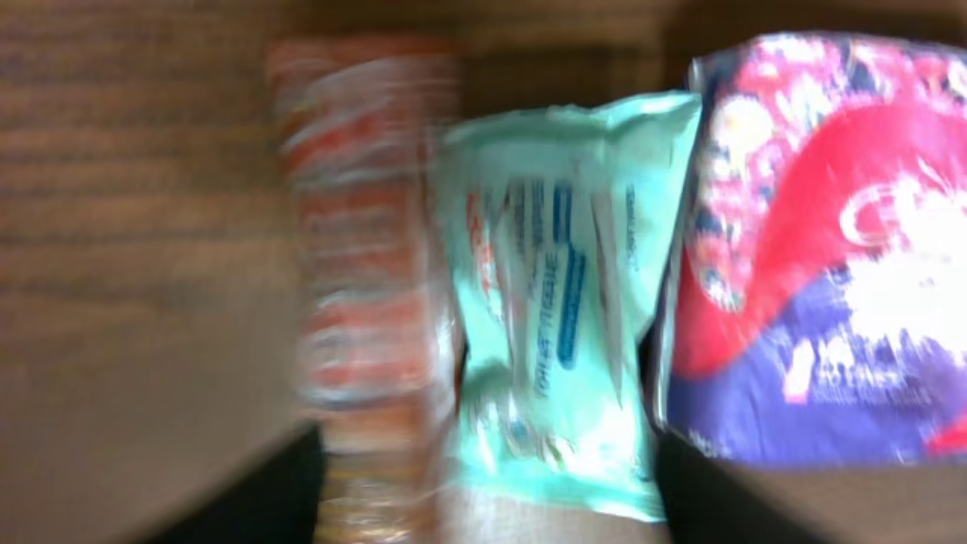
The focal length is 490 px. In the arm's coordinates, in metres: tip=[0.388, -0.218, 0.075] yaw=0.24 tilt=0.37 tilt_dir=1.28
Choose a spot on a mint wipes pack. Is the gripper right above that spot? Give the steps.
Mint wipes pack: at (559, 179)
Spot straight below the gripper: (447, 354)
Gap right in the image ≈ 0.028 m
Gap up in the image ≈ 0.053 m
Image right, in the arm's axes = (cos(yaw), sin(yaw)) = (cos(0.24), sin(0.24)) = (0.971, 0.238)
Image up, in the arm's axes = (-sin(yaw), cos(yaw)) = (-0.238, 0.971)
Move = gap right × image right + gap up × image up = 0.028 × (0.971, 0.238) + 0.053 × (-0.238, 0.971) = (0.015, 0.058) m
Target = tip + move = (0.388, -0.218) + (0.015, 0.058) = (0.403, -0.160) m
Length of the move = √(0.015² + 0.058²) = 0.060 m
Lined up (within 0.02 m)? 0.060 ≥ 0.02, so no
